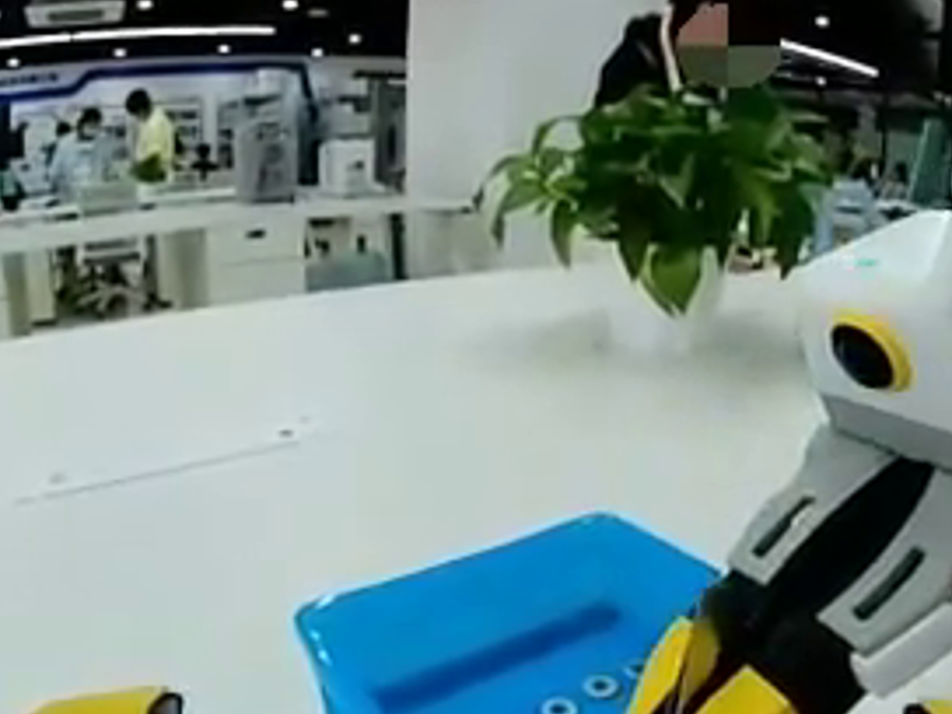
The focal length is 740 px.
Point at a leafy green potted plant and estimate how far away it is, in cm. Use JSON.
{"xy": [687, 176], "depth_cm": 70.0}
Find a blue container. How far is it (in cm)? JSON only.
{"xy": [453, 663], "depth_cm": 30.9}
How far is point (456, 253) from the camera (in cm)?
318.2
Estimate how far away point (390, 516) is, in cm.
46.0
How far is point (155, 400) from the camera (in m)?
0.64
